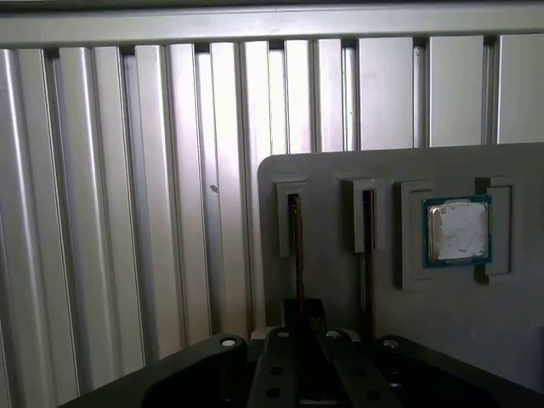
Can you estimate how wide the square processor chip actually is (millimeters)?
36 millimeters

